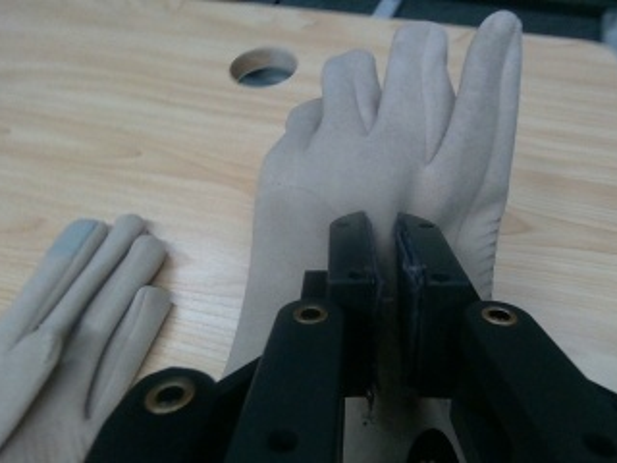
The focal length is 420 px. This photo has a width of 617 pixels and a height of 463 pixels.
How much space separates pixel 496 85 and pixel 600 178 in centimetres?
15.2

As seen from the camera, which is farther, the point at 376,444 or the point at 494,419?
the point at 376,444

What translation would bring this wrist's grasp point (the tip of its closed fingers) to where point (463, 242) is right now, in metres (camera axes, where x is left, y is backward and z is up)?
(-0.032, -0.019, 0.003)

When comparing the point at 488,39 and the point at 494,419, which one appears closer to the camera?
the point at 494,419

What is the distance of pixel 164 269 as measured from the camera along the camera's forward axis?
0.22 meters

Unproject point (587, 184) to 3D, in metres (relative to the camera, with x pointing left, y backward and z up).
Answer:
(-0.156, -0.223, 0.027)

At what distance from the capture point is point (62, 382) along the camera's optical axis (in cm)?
16.8

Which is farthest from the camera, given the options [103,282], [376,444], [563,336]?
[103,282]

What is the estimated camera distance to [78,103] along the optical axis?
30.2 centimetres

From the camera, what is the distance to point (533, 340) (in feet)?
0.20

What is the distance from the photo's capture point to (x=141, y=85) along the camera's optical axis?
30.9 cm

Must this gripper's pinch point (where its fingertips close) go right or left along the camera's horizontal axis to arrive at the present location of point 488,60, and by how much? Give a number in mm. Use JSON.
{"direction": "right", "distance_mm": 37}

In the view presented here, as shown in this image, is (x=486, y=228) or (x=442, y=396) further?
(x=486, y=228)

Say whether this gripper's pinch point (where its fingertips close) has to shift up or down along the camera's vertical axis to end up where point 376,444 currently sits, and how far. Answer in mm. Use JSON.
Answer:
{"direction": "down", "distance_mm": 37}

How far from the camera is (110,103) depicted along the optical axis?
0.983 ft

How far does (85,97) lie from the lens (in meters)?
0.31

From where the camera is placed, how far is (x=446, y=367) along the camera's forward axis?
75 mm

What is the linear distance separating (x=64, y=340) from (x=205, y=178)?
0.367ft

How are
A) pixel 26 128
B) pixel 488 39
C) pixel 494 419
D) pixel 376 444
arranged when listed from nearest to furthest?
pixel 494 419
pixel 376 444
pixel 488 39
pixel 26 128

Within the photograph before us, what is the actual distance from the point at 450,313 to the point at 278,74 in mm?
282

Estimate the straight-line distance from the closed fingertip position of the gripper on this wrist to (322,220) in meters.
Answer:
0.02

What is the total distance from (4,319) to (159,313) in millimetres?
64

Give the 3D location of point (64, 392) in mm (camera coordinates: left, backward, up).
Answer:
(93, -166, -62)

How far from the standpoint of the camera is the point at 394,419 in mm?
84

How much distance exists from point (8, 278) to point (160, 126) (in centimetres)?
12.3

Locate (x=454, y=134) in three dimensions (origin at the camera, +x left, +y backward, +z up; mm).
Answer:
(-42, -118, 28)

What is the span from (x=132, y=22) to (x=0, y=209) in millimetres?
202
